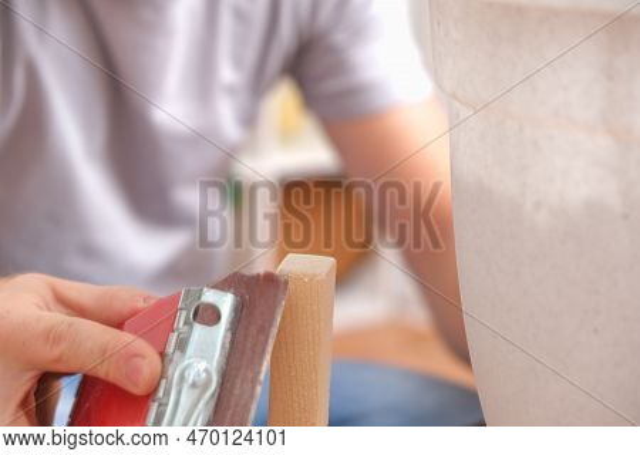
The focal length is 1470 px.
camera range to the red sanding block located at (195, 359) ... 75.6 centimetres
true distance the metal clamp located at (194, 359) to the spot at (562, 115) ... 22.4 centimetres
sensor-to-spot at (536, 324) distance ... 77.2 centimetres
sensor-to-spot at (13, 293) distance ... 83.0 centimetres
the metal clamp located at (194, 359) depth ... 75.6 centimetres
